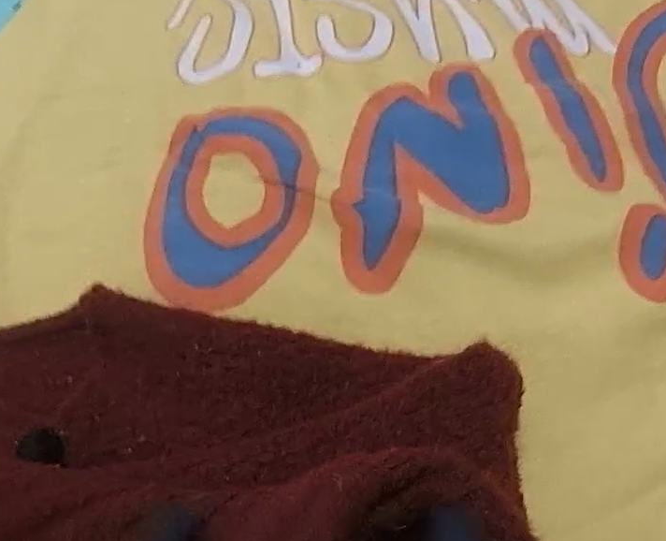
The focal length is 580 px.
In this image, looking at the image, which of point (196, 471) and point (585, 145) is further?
point (585, 145)

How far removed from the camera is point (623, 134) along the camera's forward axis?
263mm

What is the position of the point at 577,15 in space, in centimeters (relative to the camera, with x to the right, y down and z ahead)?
(15.8, -17.3, 33.2)

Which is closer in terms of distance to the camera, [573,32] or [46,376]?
[46,376]

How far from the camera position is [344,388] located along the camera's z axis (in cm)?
19.2

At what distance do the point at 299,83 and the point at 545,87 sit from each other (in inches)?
5.06

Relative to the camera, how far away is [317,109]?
280 millimetres

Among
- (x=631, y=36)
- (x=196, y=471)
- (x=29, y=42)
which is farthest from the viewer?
(x=29, y=42)

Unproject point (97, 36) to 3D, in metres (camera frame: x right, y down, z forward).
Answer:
(-0.154, -0.163, 0.346)

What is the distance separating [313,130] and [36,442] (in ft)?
0.597

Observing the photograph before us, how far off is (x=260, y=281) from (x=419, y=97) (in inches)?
4.97

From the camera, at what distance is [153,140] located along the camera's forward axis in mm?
278

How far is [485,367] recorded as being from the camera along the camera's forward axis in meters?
0.171

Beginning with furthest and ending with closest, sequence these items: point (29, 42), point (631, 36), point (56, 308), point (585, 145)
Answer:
point (29, 42), point (631, 36), point (585, 145), point (56, 308)

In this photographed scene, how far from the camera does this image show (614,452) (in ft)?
0.600

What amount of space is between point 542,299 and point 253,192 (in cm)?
12.9

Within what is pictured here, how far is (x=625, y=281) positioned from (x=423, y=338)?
0.287ft

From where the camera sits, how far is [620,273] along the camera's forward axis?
215 mm

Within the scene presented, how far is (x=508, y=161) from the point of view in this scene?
0.252 metres

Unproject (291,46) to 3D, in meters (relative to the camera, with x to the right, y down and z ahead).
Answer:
(-0.023, -0.128, 0.312)

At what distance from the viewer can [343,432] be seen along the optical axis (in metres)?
0.179

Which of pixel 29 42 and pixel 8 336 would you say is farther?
pixel 29 42

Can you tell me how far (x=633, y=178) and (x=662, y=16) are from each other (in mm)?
191
